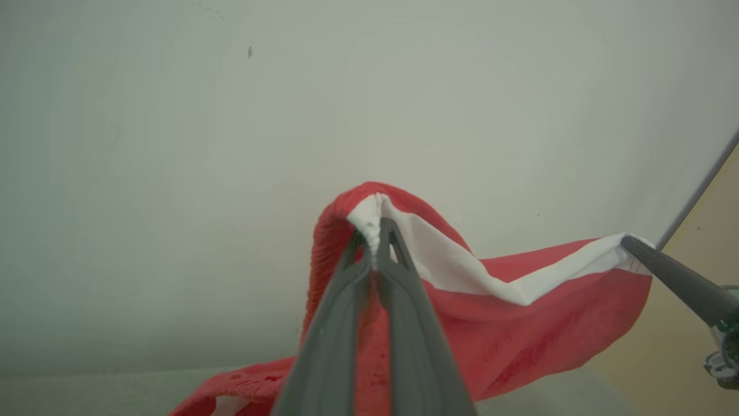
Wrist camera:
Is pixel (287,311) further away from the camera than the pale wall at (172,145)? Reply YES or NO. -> YES.
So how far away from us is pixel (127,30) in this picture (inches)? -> 8.3 inches.
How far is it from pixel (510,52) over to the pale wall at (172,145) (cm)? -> 41.5 centimeters.
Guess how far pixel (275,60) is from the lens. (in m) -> 0.266 meters.
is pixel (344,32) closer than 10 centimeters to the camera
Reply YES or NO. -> NO.
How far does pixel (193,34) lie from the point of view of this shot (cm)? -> 23.1 centimeters.
